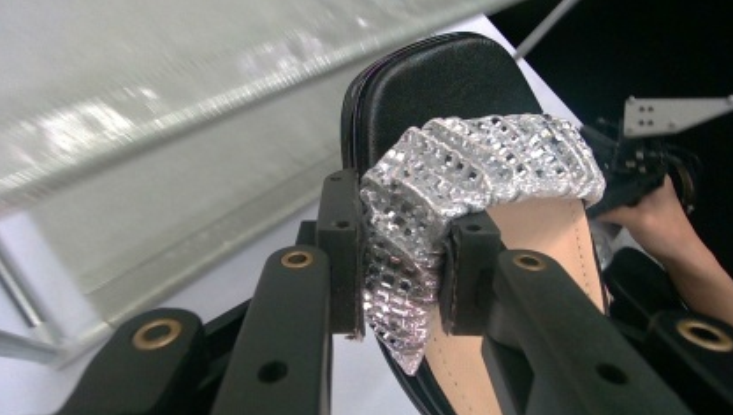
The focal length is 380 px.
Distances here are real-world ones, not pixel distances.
How much distance lies between the spot at <227, 159> and the spot at <308, 129>, point to point? No need to be exact.
Answer: Around 3 in.
What's the range from the camera to the spot at <210, 312>? No need to be exact.
Answer: Around 11 in.
The spot at <519, 167> nearer to the lens than the spot at <653, 217>? Write 1 for yes and 0 for no.
Answer: 1
Distance of the spot at <157, 285> from the lens? No need to be exact.
Answer: Around 10 in.
